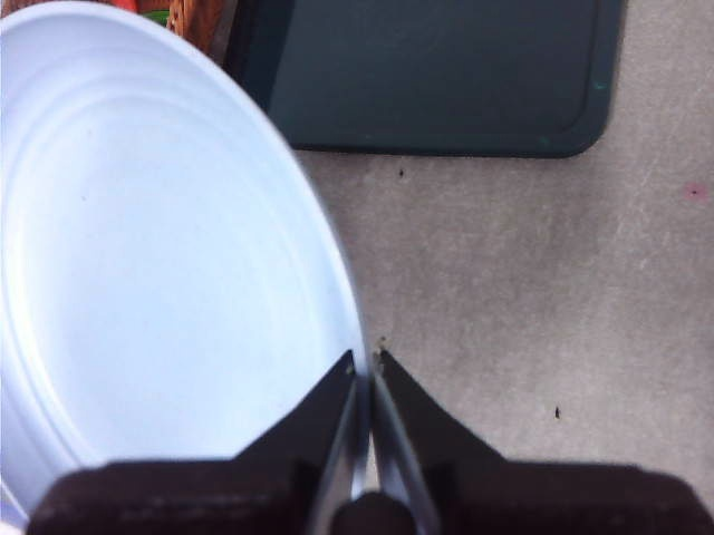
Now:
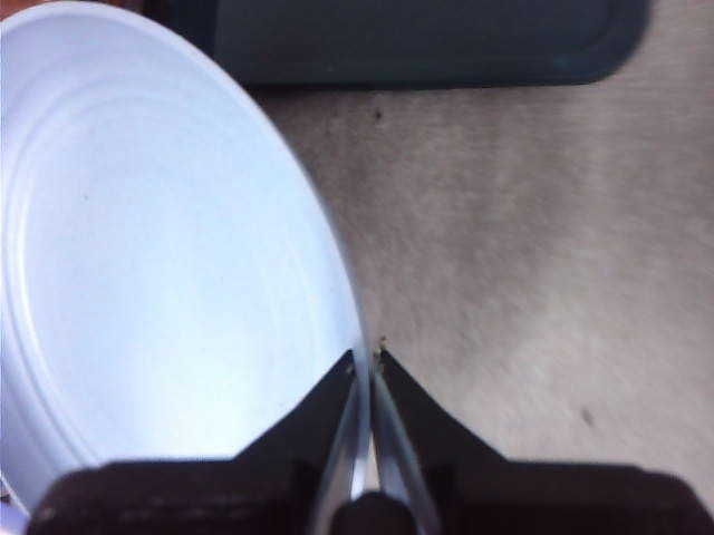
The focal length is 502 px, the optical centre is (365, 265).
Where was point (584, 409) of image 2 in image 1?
[557, 408]
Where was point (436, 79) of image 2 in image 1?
[449, 148]
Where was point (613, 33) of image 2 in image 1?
[582, 123]
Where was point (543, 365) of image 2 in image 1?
[525, 372]
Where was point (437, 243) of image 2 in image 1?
[443, 272]
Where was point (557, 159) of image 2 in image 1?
[539, 211]
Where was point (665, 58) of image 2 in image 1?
[620, 142]
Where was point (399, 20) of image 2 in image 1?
[423, 104]
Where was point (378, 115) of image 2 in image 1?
[402, 173]
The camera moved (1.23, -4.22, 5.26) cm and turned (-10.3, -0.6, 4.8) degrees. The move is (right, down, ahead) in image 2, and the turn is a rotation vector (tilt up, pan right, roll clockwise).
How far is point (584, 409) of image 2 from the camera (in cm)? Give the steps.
In image 1: (557, 408)
Lens distortion: small
Corrected for the turn = (557, 408) rotated by (10.3, 0.6, -4.8) degrees = (564, 299)
Parallax in y = 299 - 409 = -110 px
Pixels from centre = 299 - 265 = 34 px
Depth = (focal length * move down - pixels from centre * move ahead) / parallax = (502 * (-4.22) - 34 * 5.26) / (-110) = (-2118.44 - 178.84) / (-110) = -2297.28 / (-110) = 20.9 cm
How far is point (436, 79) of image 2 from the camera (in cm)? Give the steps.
In image 1: (449, 148)
Lens distortion: small
Corrected for the turn = (449, 148) rotated by (10.3, 0.6, -4.8) degrees = (445, 40)
Parallax in y = 40 - 79 = -39 px
Pixels from centre = 40 - 265 = -225 px
Depth = (focal length * move down - pixels from centre * move ahead) / parallax = (502 * (-4.22) - (-225) * 5.26) / (-39) = (-2118.44 - (-1183.5)) / (-39) = -934.94 / (-39) = 24.0 cm
